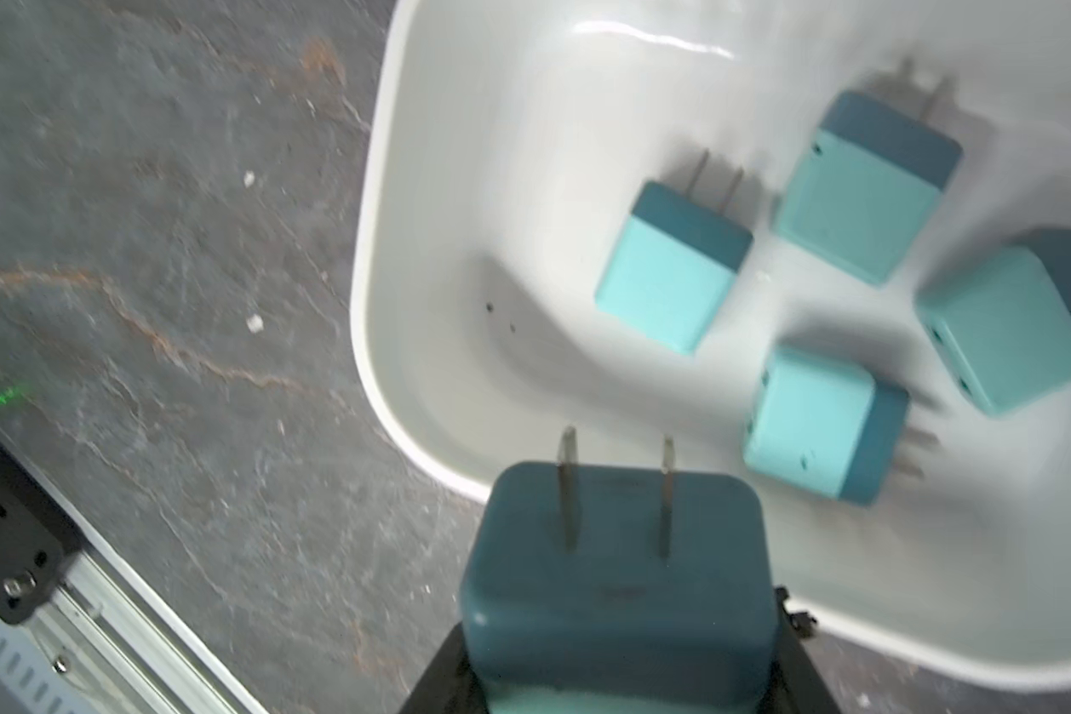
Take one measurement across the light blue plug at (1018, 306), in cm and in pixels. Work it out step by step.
True span ~ 4.4 cm
Edge pixels: (991, 255), (1060, 387)
Span in pixels = sqrt((1060 - 991)**2 + (387 - 255)**2) = 149 px
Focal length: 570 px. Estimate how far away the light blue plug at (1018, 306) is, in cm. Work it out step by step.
Depth = focal length * true span / span in pixels = 570 * 4.4 / 149 = 16.8 cm
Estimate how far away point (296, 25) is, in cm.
23.1
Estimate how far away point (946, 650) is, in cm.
16.9
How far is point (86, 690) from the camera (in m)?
0.31
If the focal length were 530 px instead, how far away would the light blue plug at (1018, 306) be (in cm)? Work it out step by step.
Depth = focal length * true span / span in pixels = 530 * 4.4 / 149 = 15.7 cm
